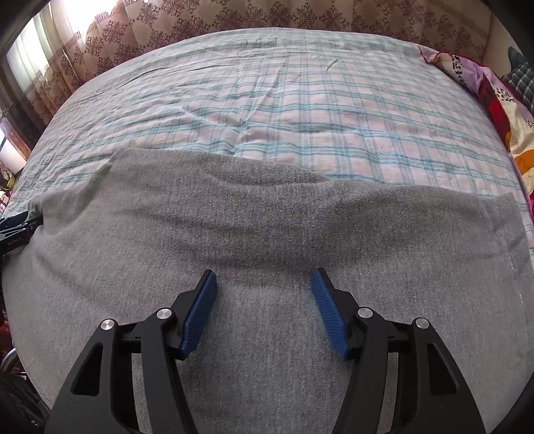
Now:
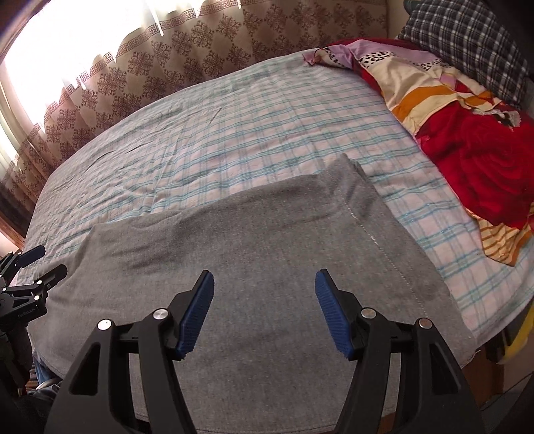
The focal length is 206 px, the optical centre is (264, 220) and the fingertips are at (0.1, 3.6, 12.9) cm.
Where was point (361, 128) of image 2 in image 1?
[494, 161]
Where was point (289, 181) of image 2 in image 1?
[469, 198]
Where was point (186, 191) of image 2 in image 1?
[308, 142]
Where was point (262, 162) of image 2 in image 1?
[418, 150]
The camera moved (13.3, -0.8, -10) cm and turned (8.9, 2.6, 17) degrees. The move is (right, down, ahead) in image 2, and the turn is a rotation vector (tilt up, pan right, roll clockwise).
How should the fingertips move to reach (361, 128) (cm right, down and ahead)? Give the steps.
Match in image 1: (494, 161)
Lens distortion: too large to triangulate
Estimated depth ≈ 26.7 cm
Right of the camera ≈ 14.8 cm
Down from the camera ≈ -14.2 cm
Offset = (right, down, depth) - fingertips = (14.8, -14.2, 26.7) - (0.1, 3.6, 12.9) = (14.7, -17.8, 13.8) cm
Is that point where the fingertips would close? no
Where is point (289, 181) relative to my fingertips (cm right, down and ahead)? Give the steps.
Match in image 1: (469, 198)
Lens distortion: too large to triangulate
Estimated depth ≈ 22.1 cm
Right of the camera ≈ 2.8 cm
Down from the camera ≈ -4.3 cm
Offset = (right, down, depth) - fingertips = (2.8, -4.3, 22.1) - (0.1, 3.6, 12.9) = (2.7, -7.9, 9.2) cm
Is that point where the fingertips would close? no
